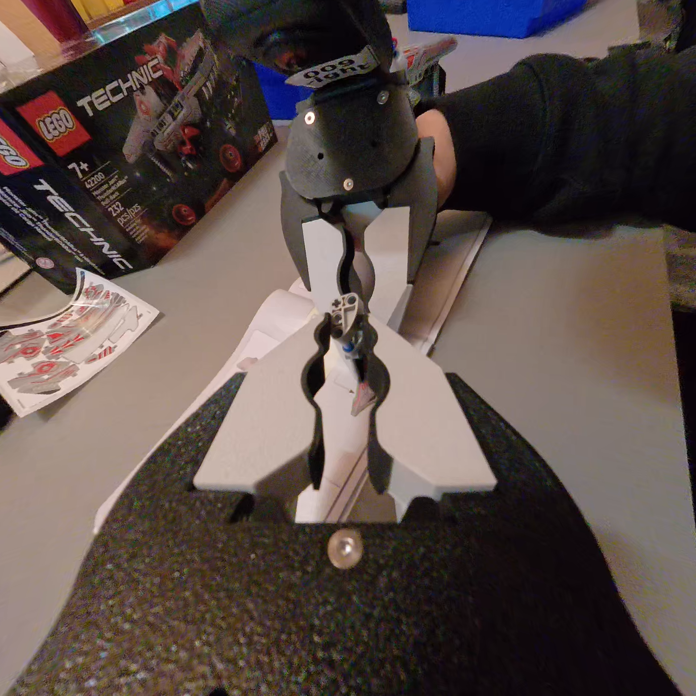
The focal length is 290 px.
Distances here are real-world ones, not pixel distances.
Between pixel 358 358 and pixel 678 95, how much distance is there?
250mm

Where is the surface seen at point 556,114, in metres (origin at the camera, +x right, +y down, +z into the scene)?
(0.130, -0.146, 0.182)

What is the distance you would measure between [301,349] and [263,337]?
0.124 metres

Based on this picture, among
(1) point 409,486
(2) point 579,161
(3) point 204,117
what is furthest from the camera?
(3) point 204,117

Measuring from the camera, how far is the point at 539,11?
453 mm

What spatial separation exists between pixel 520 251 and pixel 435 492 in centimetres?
23.4

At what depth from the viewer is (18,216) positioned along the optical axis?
235mm

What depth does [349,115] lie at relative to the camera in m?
0.153

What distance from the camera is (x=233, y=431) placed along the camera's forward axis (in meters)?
0.076

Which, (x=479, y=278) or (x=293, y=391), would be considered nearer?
(x=293, y=391)

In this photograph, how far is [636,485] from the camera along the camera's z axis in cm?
14.2

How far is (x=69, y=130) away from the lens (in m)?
0.218

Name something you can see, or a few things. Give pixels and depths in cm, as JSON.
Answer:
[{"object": "blue bin", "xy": [489, 15], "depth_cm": 50.0}, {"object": "black Lego box", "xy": [132, 150], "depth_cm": 25.7}, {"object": "sticker sheet", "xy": [64, 346], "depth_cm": 25.3}]

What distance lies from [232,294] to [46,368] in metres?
0.156

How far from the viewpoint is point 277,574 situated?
47mm

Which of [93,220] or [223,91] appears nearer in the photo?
[93,220]

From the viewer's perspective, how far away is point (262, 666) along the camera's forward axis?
38 mm

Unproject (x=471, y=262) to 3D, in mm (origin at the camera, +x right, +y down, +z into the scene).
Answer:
(99, -69, 234)
